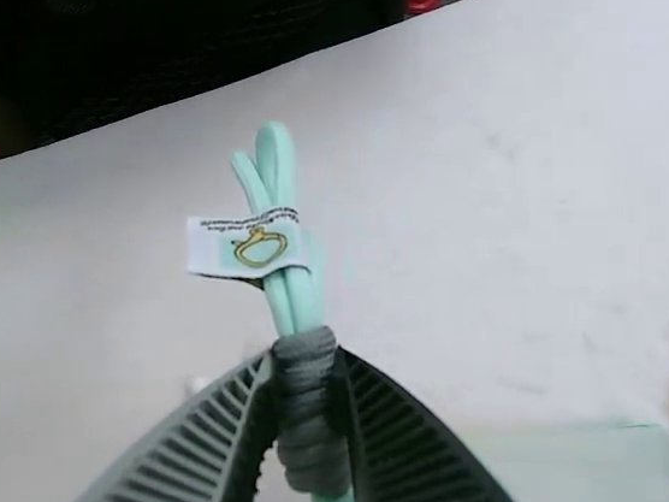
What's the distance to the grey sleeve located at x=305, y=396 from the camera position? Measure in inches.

5.1 inches

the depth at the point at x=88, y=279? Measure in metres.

0.346 metres

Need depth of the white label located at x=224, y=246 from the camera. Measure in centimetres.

13.9 centimetres

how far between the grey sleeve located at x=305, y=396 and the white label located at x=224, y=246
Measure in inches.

1.7 inches

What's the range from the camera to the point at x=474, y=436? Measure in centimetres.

30.4 centimetres

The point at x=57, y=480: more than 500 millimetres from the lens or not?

No

